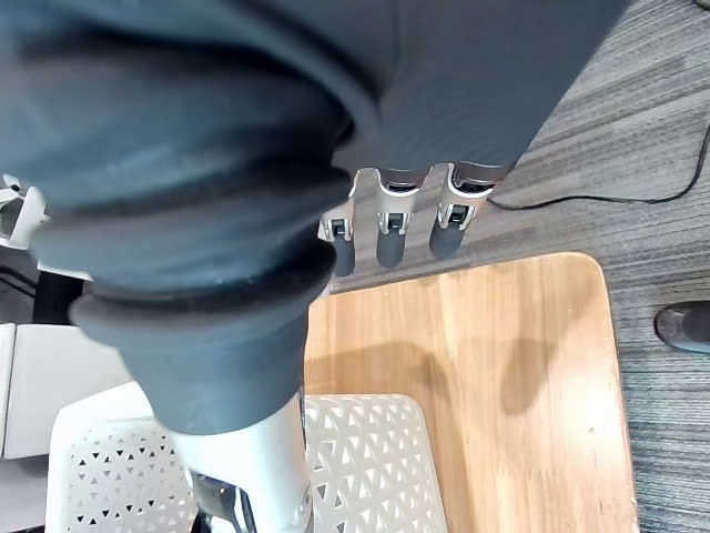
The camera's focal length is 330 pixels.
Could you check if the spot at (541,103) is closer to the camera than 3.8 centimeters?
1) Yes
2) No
2
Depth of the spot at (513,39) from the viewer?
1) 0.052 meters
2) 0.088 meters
1
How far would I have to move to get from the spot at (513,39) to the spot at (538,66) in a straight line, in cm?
1.0 centimeters.
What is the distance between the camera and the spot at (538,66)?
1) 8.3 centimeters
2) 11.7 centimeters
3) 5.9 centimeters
3
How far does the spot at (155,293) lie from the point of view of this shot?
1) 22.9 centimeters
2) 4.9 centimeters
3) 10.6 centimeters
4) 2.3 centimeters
2
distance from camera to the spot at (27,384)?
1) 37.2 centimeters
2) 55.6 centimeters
1
